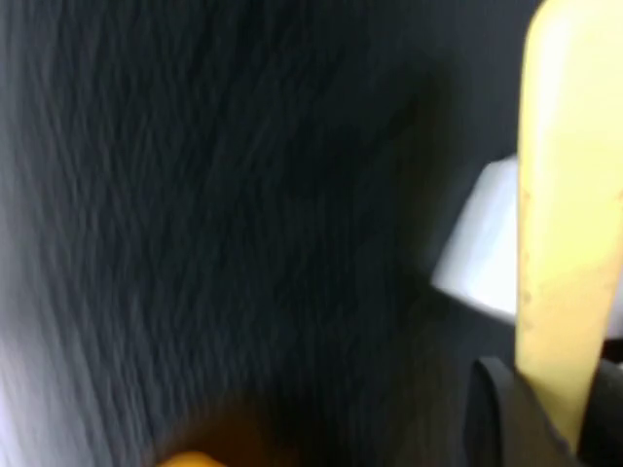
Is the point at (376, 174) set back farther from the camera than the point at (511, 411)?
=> yes
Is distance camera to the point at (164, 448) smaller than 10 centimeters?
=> no
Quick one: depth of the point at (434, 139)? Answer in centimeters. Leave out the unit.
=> 17.1
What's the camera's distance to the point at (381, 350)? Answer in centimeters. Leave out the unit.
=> 18.0
